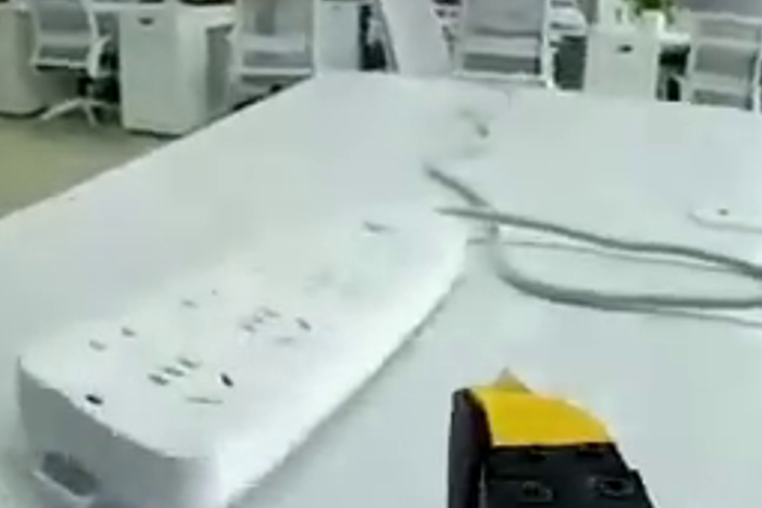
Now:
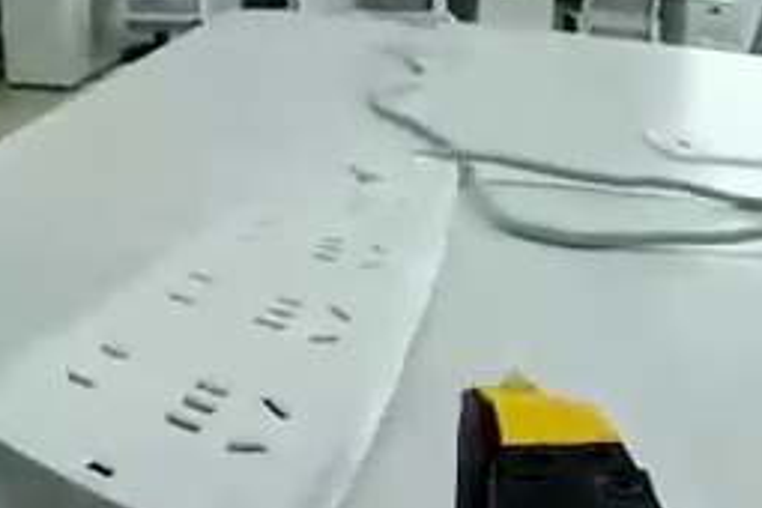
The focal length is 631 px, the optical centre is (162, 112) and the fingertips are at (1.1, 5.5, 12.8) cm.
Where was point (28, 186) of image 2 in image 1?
[107, 219]
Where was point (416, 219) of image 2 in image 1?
[409, 265]
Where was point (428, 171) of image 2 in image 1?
[445, 227]
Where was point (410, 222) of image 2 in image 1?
[402, 267]
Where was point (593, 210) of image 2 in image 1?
[603, 272]
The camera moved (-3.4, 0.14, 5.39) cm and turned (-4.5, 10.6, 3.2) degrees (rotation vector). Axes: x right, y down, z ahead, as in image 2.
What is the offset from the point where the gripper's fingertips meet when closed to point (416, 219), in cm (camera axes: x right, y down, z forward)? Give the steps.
In image 1: (409, 265)
Lens distortion: large, but it has little effect on this depth
With the camera's turn undone = (409, 265) rotated by (4.5, -10.6, -3.2) degrees = (286, 197)
Shift in x = 286 - 416 = -130 px
Pixels from centre = 286 - 162 = 124 px
Depth = (focal length * move right - pixels from centre * move ahead) / shift = (631 * (-3.4) - 124 * 5.39) / (-130) = (-2145.4 - 668.36) / (-130) = -2813.76 / (-130) = 21.6 cm
Right of the camera ~ 9.4 cm
Down from the camera ~ 4.0 cm
Offset = (right, down, depth) - fingertips = (9.4, 4.0, 21.6) - (1.1, 5.5, 12.8) = (8.3, -1.5, 8.8) cm
If I closed now, would that point be between the fingertips? no
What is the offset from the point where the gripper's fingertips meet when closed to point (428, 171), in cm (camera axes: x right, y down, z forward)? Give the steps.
In image 1: (445, 227)
Lens distortion: large, but it has little effect on this depth
With the camera's turn undone = (445, 227) rotated by (4.5, -10.6, -3.2) degrees = (316, 159)
Shift in x = 316 - 428 = -112 px
Pixels from centre = 316 - 162 = 154 px
Depth = (focal length * move right - pixels from centre * move ahead) / shift = (631 * (-3.4) - 154 * 5.39) / (-112) = (-2145.4 - 830.06) / (-112) = -2975.46 / (-112) = 26.6 cm
Right of the camera ~ 12.0 cm
Down from the camera ~ 2.7 cm
Offset = (right, down, depth) - fingertips = (12.0, 2.7, 26.6) - (1.1, 5.5, 12.8) = (10.9, -2.8, 13.8) cm
If I closed now, would that point be between the fingertips? no
